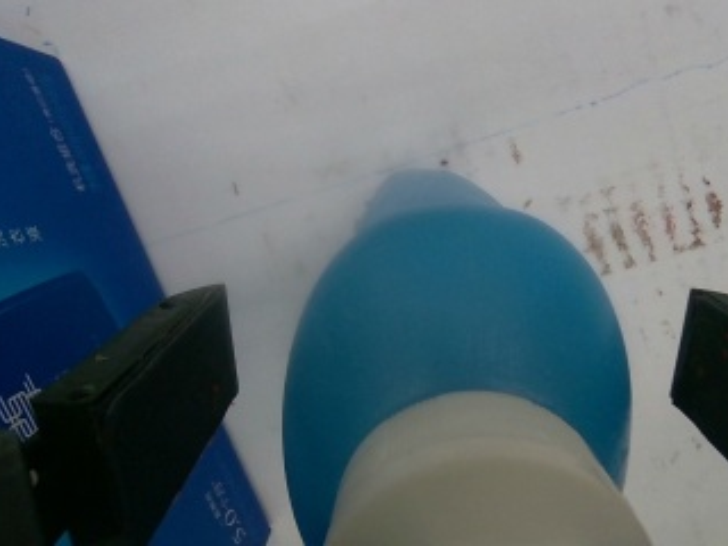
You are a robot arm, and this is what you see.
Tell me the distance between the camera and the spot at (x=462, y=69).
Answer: Roughly 207 mm from the viewpoint.
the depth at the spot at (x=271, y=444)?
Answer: 252 mm or so.
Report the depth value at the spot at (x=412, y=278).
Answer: 69 mm or so.
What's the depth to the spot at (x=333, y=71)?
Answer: The spot at (x=333, y=71) sits about 211 mm away.
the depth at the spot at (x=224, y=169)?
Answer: The spot at (x=224, y=169) sits about 224 mm away.
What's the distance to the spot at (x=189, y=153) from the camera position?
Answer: The depth is 223 mm.
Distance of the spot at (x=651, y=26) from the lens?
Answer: About 198 mm.
